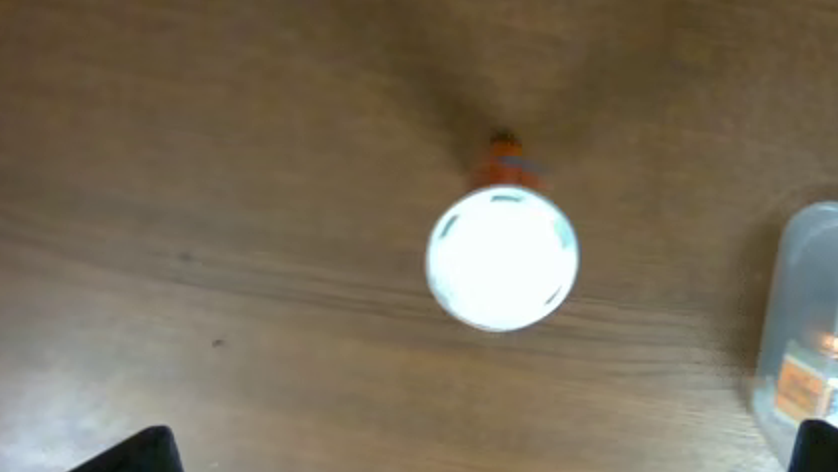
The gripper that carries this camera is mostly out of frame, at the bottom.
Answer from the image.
The left/right displacement of the white cap @ [501, 245] relative to the tool tip is 0.003 m to the right.
In the wrist view, the vertical jog that puts the tool tip in line with the white cap @ [501, 245] is 0.004 m up.
The approach-axis offset between the TCP and the white cap @ [501, 245] is 0.061 m.
